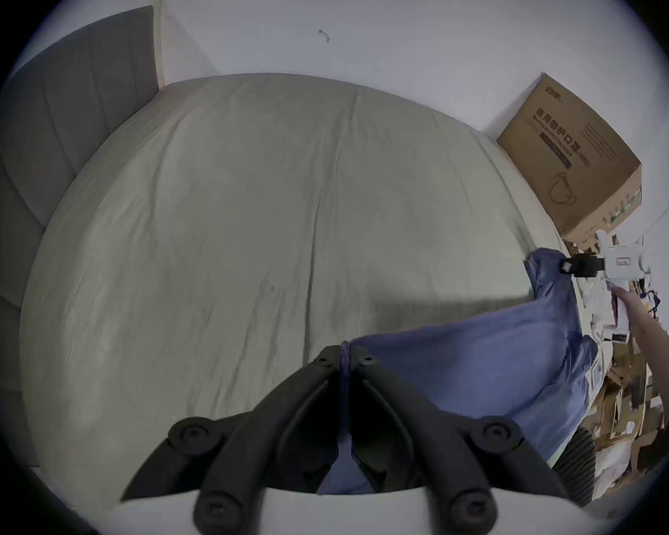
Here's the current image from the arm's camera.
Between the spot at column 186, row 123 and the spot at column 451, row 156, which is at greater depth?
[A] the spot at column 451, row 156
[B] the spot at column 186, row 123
A
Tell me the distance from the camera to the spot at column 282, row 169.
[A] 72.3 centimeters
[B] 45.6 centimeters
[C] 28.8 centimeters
C
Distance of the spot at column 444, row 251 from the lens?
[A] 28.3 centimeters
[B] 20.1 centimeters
A
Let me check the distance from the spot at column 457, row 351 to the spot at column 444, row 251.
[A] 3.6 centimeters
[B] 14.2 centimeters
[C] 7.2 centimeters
B
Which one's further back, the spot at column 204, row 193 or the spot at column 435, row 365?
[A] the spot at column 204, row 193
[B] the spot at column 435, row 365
A
